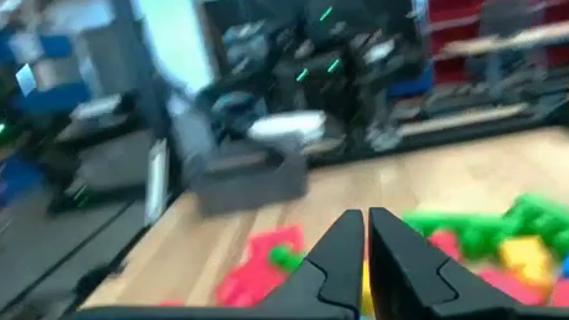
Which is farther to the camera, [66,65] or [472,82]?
[472,82]

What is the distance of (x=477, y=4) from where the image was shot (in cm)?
411.5

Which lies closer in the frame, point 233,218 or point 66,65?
point 233,218

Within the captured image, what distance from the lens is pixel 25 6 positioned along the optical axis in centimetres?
360.1

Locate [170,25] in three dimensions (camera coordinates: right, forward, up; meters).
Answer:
(-1.305, 4.777, 1.559)

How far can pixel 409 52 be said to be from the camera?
2.807ft

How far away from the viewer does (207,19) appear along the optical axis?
15.438 ft

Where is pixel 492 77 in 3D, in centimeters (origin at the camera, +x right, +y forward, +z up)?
(176.2, 321.4, 69.7)

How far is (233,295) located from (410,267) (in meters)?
0.345

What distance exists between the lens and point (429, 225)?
16.38 inches

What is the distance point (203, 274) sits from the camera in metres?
0.494

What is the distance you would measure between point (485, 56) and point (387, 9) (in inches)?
58.77

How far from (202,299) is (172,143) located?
399mm

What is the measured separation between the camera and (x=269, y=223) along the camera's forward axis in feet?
1.929

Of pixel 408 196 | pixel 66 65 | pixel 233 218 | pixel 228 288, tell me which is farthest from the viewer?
pixel 66 65

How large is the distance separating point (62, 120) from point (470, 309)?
0.915 metres

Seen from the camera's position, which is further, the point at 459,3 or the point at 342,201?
the point at 459,3

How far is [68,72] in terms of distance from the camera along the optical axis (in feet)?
12.515

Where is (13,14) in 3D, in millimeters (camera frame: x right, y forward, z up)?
(-2238, 3541, 1210)

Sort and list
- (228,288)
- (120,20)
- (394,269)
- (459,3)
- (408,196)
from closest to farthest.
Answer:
(394,269), (228,288), (408,196), (120,20), (459,3)

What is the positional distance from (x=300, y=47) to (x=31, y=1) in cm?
385.5

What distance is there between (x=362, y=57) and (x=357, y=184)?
0.233m

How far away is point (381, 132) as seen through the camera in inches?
30.52
